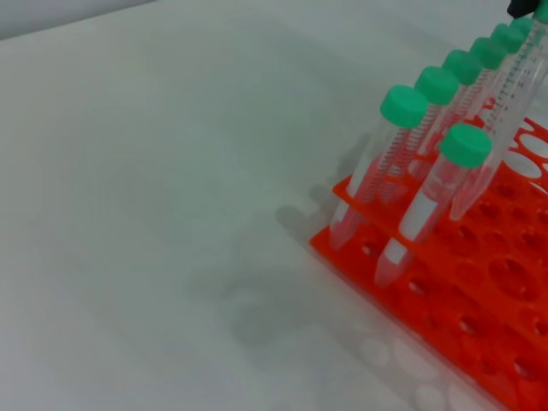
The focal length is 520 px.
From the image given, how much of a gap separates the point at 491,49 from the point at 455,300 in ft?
0.500

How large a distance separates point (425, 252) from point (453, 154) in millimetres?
59

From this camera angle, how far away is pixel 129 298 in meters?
0.268

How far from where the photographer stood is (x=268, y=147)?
0.383 meters

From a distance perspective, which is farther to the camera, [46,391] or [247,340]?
[247,340]

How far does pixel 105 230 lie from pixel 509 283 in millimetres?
224

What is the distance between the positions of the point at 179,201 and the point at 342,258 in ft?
0.347

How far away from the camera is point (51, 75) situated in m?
0.374

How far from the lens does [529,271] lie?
11.15 inches

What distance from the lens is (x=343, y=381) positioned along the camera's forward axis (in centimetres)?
26.6

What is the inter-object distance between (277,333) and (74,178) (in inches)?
5.98

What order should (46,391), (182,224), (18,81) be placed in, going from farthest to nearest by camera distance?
(18,81)
(182,224)
(46,391)

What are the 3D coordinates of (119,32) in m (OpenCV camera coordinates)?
(-0.124, -0.145, 0.436)

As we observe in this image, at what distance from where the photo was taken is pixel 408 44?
1.858 feet

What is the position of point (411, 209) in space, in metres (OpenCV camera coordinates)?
(0.073, 0.001, 0.269)

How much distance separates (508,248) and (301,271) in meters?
0.115

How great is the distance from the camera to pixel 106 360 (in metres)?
0.242

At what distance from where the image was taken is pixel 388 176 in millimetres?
307

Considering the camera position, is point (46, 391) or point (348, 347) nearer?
point (46, 391)

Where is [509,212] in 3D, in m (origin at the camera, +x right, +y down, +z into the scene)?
(0.149, 0.003, 0.325)

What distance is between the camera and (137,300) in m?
0.268

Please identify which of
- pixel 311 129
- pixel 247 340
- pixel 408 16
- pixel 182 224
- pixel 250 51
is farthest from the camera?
pixel 408 16

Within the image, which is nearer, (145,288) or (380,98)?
(145,288)
